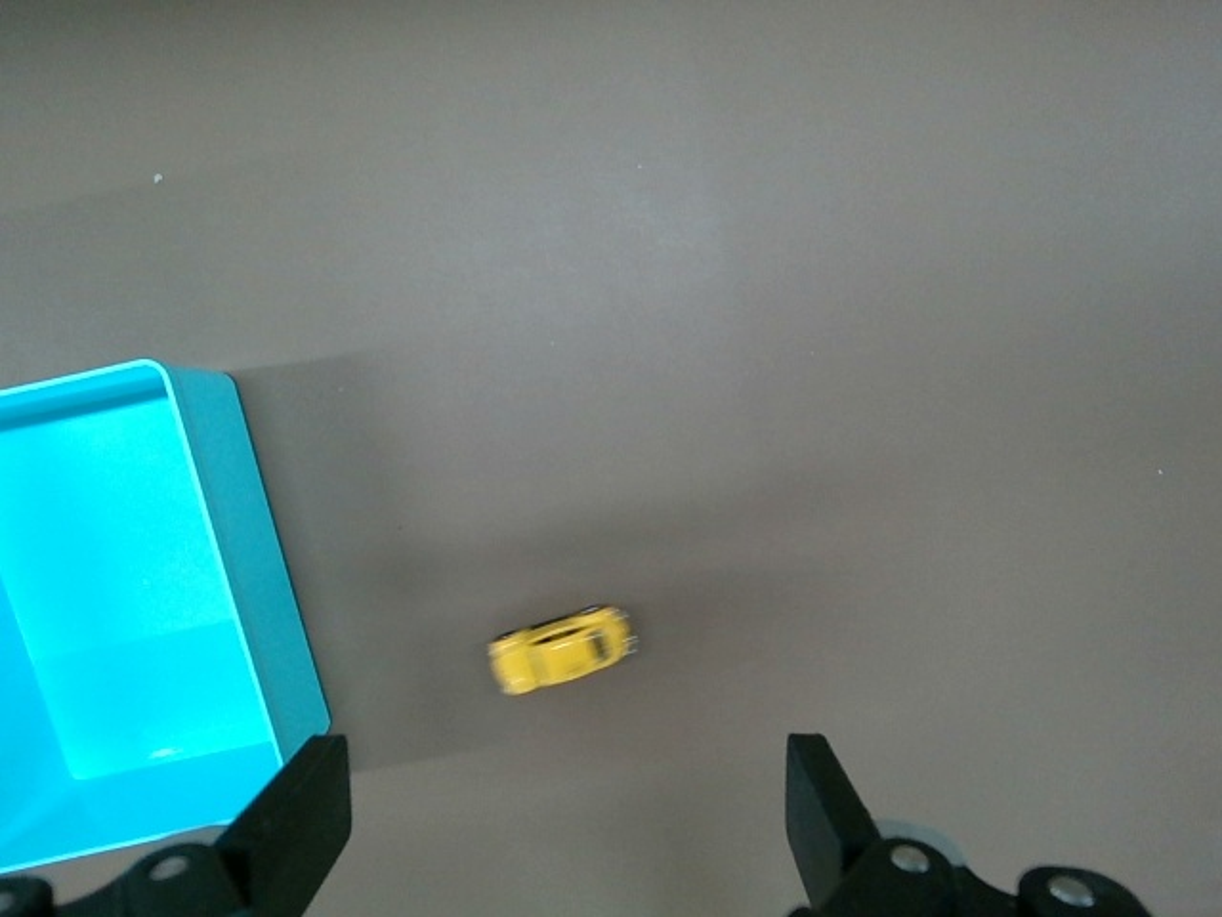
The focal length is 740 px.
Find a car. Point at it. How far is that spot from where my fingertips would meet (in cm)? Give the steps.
Where the fingertips would meet: pixel (570, 746), depth: about 16.4 cm
Car: pixel (558, 650), depth: about 56.3 cm
Ahead = object depth - fingertip depth = 56.3 - 16.4 = 39.9 cm
Right of the fingertips: about -3.4 cm
Down from the fingertips: about 7.7 cm
Total distance = sqrt(ahead^2 + right^2 + down^2) = sqrt(39.9^2 + (-3.4)^2 + 7.7^2) = 40.8 cm
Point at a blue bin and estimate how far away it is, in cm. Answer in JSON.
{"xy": [159, 679], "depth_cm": 59.9}
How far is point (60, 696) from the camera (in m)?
0.600
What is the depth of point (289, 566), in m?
0.585
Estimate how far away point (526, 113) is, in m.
0.532
